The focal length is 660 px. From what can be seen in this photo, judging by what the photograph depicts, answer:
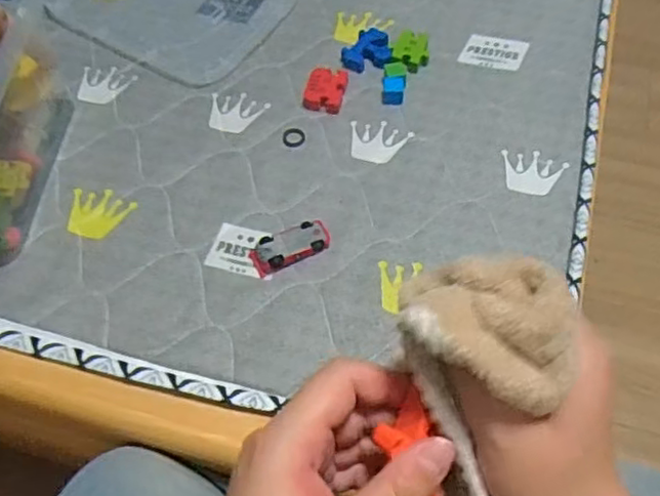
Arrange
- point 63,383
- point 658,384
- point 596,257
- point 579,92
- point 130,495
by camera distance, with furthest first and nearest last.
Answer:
point 596,257 → point 658,384 → point 579,92 → point 63,383 → point 130,495

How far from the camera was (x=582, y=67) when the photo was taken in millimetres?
710

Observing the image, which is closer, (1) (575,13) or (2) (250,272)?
(2) (250,272)

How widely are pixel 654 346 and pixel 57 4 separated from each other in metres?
0.978

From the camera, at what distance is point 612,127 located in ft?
4.163

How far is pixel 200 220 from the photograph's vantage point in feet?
2.087

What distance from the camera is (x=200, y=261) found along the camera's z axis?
616 millimetres

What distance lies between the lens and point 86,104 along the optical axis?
0.718m

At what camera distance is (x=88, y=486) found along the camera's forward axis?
52.1cm

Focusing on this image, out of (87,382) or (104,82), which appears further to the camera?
(104,82)

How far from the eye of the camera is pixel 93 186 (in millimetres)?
663

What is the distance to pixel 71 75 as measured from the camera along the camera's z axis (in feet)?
2.399

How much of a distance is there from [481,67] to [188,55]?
0.327 meters

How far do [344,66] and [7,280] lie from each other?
406 millimetres

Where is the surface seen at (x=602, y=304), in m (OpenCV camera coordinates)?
(0.438, 0.091, 1.065)

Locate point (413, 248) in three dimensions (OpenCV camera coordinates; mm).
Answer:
(78, 0, 616)

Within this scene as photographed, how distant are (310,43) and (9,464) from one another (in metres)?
0.766

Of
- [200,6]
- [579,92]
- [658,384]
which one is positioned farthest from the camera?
[658,384]

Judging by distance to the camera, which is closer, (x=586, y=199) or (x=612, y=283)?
(x=586, y=199)

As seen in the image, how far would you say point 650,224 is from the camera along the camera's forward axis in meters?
1.117

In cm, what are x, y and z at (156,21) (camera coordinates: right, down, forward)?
(-20.2, -26.5, 77.2)

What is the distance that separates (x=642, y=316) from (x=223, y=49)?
2.528 feet

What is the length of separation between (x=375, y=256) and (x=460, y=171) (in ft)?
0.419
